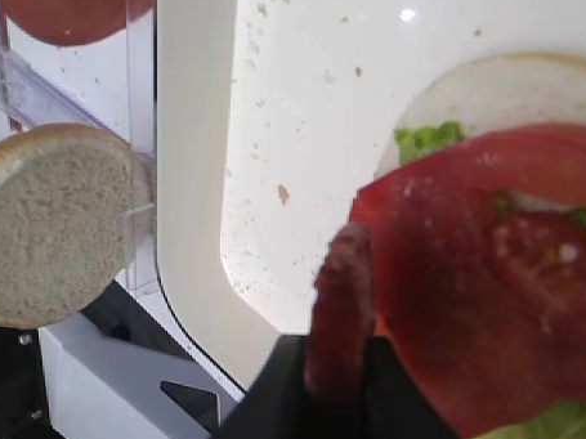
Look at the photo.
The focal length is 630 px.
(1) The spot at (x=7, y=140) is how far from the spot at (x=466, y=72), in mm? Answer in JSON.
Solution: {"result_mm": 164}
(2) Where along the depth axis is the spot at (x=522, y=97), counting from the camera, in mm? Answer in JSON.
Solution: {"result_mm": 127}
(3) From this vantage point, how far off is the spot at (x=210, y=308), in mm? Answer in JSON.
Solution: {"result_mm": 257}
(4) distance from the spot at (x=241, y=224) to the spot at (x=522, y=97), in mm? Answer in JSON.
Solution: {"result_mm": 137}
(5) how much farther is the spot at (x=7, y=140) compared to the spot at (x=519, y=126)
(Unit: mm) Answer in JSON.
Solution: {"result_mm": 102}
